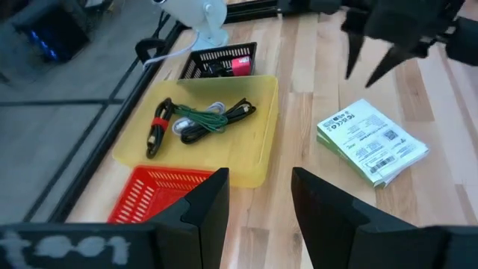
- width across one of the packets (inches): 5
- the packets depth value (inches): 13
